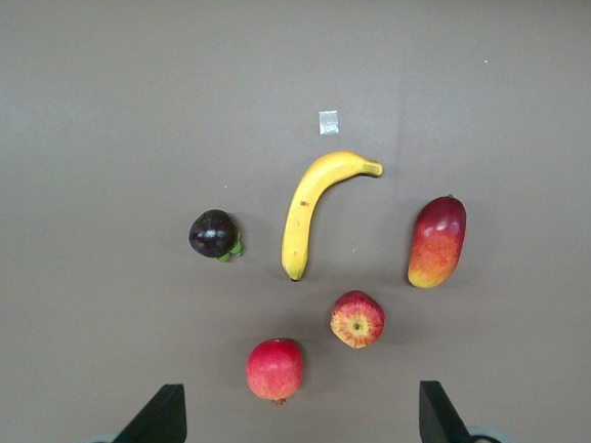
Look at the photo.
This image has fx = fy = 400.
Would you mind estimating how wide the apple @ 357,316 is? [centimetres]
Looks like 6.9 centimetres.
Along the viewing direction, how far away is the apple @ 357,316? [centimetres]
I'd estimate 49.8 centimetres.
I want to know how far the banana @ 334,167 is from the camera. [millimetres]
497 millimetres.
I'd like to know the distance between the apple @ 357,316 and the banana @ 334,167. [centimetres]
roughly 18.8 centimetres
